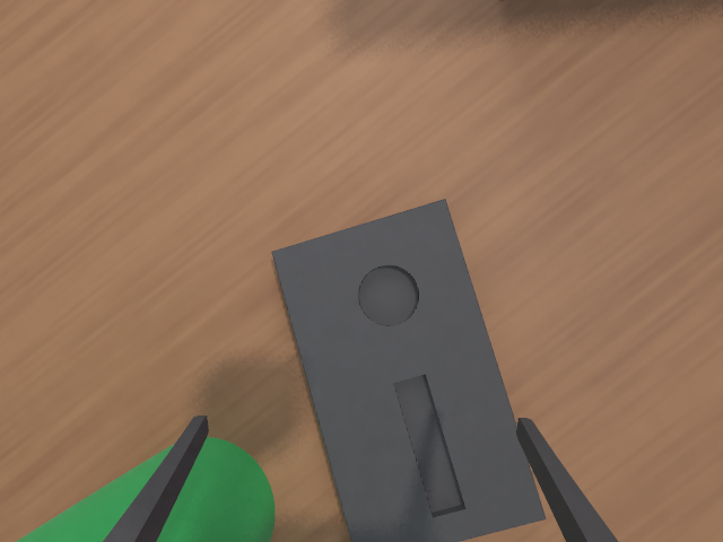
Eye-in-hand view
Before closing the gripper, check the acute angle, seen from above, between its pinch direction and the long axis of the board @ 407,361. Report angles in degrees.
73

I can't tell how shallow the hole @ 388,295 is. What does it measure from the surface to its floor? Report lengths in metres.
0.005

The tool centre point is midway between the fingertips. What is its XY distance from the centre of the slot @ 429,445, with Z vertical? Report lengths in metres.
0.032

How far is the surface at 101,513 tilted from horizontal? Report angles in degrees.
90

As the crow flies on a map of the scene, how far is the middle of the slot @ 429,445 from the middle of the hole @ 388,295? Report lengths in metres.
0.059

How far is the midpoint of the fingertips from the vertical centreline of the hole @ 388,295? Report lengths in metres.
0.033

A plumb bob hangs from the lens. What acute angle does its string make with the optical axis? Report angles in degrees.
6

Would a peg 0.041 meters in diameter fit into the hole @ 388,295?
no

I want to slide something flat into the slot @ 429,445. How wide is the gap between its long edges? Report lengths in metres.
0.013

